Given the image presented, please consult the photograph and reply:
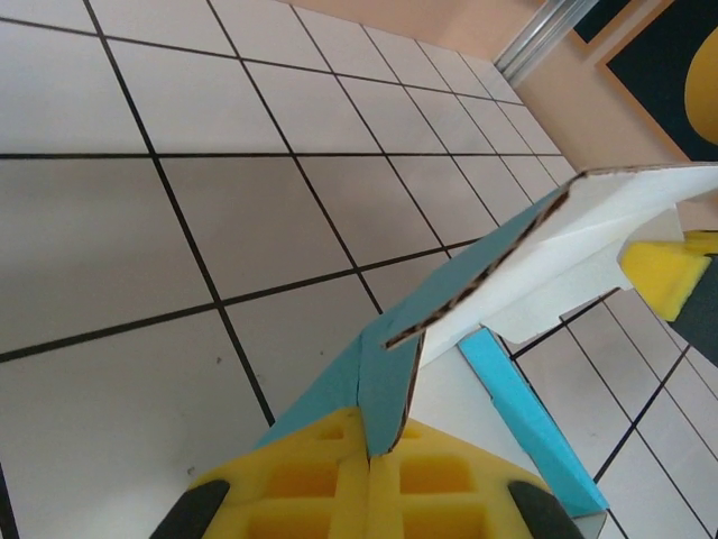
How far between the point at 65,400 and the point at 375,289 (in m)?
0.182

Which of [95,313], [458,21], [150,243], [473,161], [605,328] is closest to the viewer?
[95,313]

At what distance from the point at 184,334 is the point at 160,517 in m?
0.078

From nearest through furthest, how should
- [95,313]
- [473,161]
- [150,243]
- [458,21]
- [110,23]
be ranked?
[95,313]
[150,243]
[110,23]
[473,161]
[458,21]

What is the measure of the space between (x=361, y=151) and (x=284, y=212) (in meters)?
0.118

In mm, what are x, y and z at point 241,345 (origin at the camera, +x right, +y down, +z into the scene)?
(-58, 37, 224)

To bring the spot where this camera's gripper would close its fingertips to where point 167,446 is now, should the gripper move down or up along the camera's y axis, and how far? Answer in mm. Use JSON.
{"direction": "down", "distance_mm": 38}

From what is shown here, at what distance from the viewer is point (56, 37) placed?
0.263 meters

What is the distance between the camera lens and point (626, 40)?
0.616 metres

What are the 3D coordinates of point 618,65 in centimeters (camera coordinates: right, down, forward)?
(37.3, -29.4, 62.7)

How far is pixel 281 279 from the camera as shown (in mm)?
259

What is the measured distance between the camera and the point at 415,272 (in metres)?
0.328

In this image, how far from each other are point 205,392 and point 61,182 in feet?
0.416

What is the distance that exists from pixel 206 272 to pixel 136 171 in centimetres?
7.1

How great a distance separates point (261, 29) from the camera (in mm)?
391

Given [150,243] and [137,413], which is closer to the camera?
[137,413]

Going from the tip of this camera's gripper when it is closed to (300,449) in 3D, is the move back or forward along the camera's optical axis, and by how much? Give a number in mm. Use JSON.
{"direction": "back", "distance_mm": 20}

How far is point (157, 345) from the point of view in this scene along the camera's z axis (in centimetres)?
20.2

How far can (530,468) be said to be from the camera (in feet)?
0.935

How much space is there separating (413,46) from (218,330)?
0.489 m

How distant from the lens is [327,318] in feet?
0.861

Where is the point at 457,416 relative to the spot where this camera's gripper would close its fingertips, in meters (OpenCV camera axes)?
(0.061, 0.056, 0.183)

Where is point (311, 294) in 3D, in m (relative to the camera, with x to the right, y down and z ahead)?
(-0.027, 0.014, 0.265)

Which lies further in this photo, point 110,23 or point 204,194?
point 110,23

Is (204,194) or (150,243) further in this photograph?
(204,194)

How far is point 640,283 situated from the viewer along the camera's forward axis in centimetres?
21.1

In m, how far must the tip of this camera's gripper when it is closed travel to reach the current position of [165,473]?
0.124
